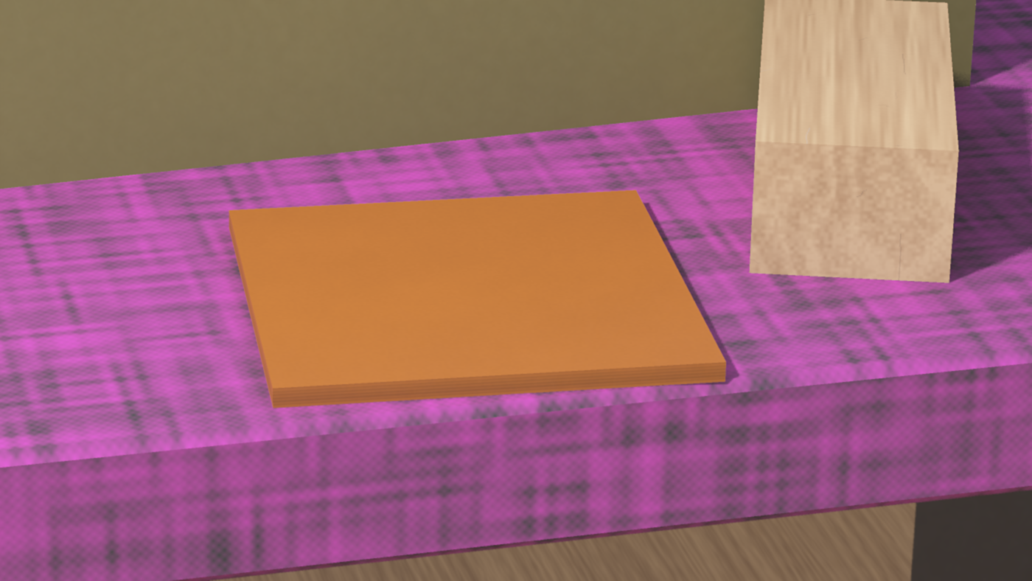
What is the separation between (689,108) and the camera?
0.772 meters

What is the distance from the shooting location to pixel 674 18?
762 mm

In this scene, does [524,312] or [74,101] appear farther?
[74,101]

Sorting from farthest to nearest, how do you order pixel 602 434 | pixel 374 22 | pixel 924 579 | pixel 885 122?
pixel 924 579, pixel 374 22, pixel 885 122, pixel 602 434

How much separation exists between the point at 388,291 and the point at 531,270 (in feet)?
0.096

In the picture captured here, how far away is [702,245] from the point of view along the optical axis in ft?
2.320

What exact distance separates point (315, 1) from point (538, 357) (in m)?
0.120

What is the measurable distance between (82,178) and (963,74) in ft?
0.653

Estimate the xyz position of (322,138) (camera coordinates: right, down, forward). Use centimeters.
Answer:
(-4.1, -3.2, 74.7)

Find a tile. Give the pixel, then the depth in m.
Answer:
[466,299], 0.672 m

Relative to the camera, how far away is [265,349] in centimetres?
65.0

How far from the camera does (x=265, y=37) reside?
0.734m

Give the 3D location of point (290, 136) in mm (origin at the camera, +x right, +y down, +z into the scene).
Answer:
(-47, -32, 744)

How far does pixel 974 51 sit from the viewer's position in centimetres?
81.2

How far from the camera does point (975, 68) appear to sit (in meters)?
0.803

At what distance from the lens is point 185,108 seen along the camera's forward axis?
734mm

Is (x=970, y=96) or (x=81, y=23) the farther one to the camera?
(x=970, y=96)

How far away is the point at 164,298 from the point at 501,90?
0.109 meters
